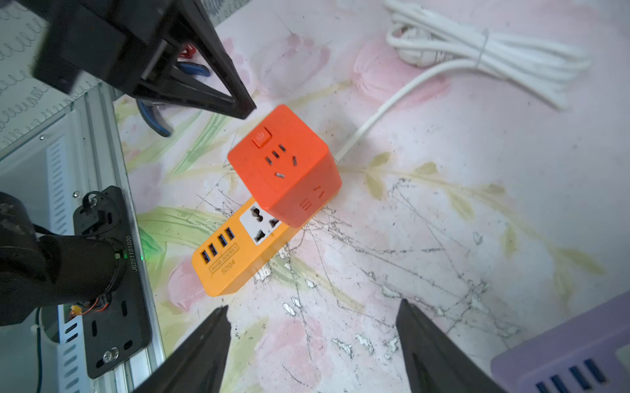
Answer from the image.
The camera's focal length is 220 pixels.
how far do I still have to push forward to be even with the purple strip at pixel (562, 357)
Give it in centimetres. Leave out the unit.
1.9
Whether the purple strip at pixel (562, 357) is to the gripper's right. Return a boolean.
True
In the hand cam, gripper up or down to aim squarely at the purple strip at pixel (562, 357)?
down
